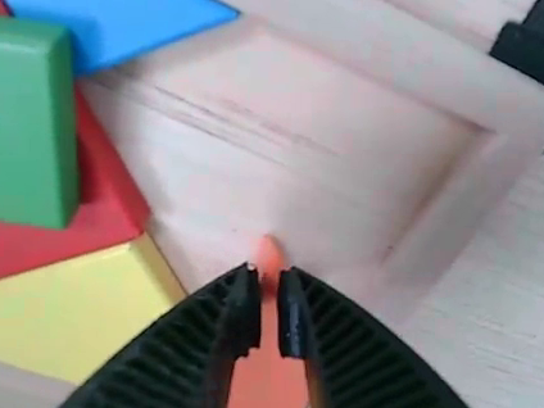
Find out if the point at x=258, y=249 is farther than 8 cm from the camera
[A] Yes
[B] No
A
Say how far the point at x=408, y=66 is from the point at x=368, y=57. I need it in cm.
0.7 cm
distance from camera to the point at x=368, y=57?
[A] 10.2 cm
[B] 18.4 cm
A
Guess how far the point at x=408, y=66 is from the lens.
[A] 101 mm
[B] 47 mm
A
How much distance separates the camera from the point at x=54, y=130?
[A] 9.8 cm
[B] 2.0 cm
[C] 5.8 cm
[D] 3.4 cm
A
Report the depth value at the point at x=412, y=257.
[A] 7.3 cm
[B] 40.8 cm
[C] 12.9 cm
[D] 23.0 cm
C
